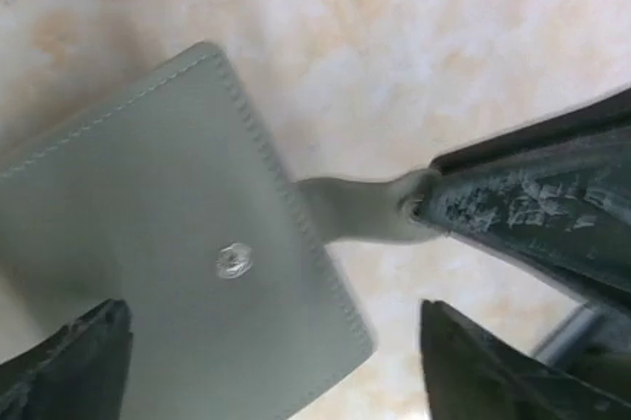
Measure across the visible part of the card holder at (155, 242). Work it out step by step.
Physical size: about 10.3 cm
Edge pixels: (117, 91), (333, 386)
Size in pixels = sqrt((333 - 117)^2 + (386 - 91)^2) = 366 px
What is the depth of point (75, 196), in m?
0.148
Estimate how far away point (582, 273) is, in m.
0.148
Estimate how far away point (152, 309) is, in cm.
16.1
